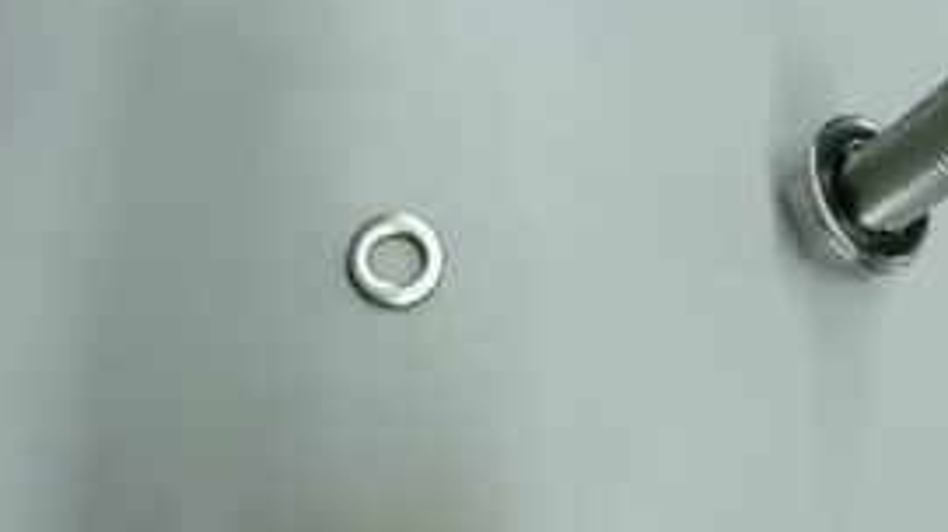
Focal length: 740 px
Query: Suppose the small silver bolt @ x=865, y=190 is pushed on its right side, camera view. Does it slide toward the small washer @ x=400, y=295?
Result: yes
Query: If the wrist rolled 180 degrees so the camera is upside down, would the small silver bolt @ x=865, y=190 show up to the right or left of the small washer @ x=400, y=295?
Result: left
Query: If a printer prints this photo starting from its top edge, which of the small washer @ x=400, y=295 or the small silver bolt @ x=865, y=190 gets printed first?
Result: the small silver bolt
